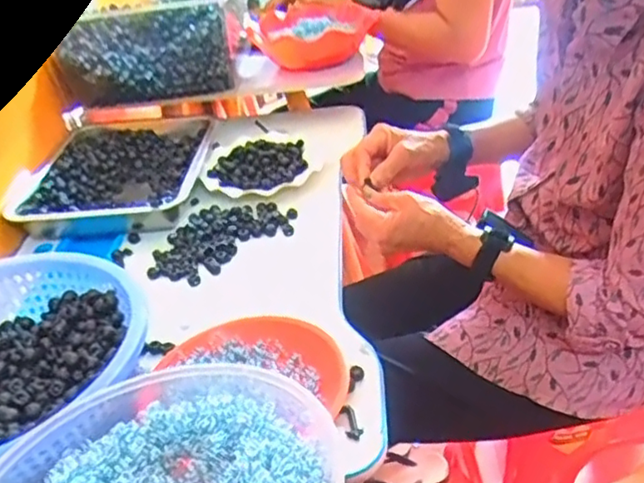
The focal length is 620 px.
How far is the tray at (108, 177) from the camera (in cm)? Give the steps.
Endpoints: (7, 204), (192, 190)
Actual size ≈ 27.5 cm
Size in pixels = √((192 - 7)² + (204 - 190)²) = 186 px
Depth = focal length · actual size / size in pixels = 620 · 27.5 / 186 = 91.7 cm
